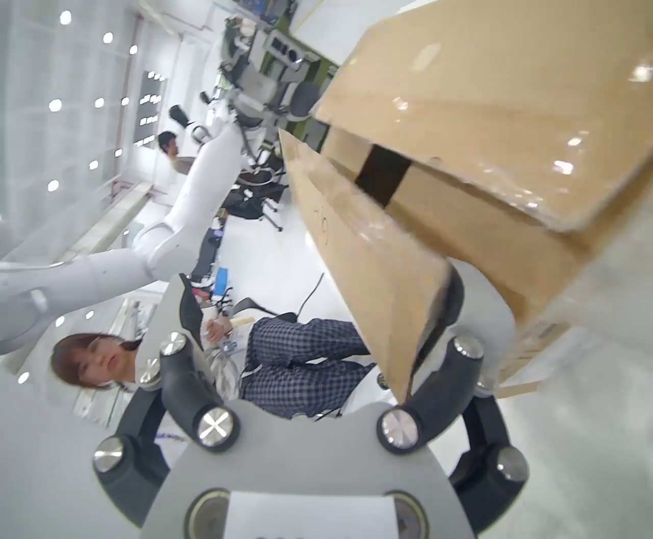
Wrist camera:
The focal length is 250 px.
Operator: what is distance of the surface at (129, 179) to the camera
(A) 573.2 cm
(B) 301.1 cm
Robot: (A) 573.2 cm
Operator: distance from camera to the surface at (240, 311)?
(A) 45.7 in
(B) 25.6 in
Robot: (A) 45.7 in
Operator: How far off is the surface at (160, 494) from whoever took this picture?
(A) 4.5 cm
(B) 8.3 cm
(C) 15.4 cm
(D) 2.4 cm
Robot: (A) 4.5 cm
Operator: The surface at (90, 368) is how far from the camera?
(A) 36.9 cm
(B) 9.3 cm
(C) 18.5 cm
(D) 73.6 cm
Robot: (D) 73.6 cm
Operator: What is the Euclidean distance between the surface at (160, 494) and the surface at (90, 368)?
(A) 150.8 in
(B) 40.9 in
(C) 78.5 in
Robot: (B) 40.9 in
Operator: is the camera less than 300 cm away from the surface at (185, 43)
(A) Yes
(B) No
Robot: (B) No
